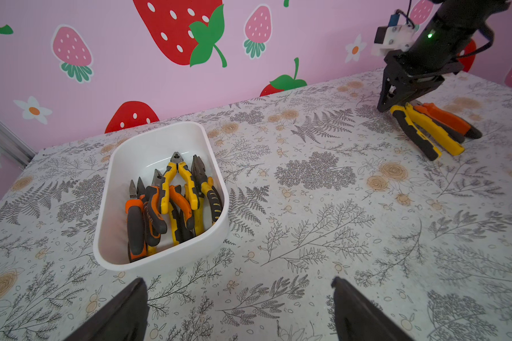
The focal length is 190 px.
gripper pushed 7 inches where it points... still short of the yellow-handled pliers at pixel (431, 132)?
yes
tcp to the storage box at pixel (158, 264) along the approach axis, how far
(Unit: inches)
3.3 inches forward.
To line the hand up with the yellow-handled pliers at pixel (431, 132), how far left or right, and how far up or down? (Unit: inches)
Move 12.8 inches right and 0.1 inches up to align with the yellow-handled pliers at pixel (431, 132).
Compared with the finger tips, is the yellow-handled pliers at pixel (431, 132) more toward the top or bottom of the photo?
The yellow-handled pliers at pixel (431, 132) is nearer the top of the photo than the finger tips.
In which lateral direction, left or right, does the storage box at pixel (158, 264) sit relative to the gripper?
Should be left.
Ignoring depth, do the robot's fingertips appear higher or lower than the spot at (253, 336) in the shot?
The robot's fingertips are higher in the shot.
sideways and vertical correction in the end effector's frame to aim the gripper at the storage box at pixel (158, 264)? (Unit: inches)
In the gripper's frame, pointing the fingers straight at the storage box at pixel (158, 264) calls for a shift of 3.8 inches left and 3.5 inches down.
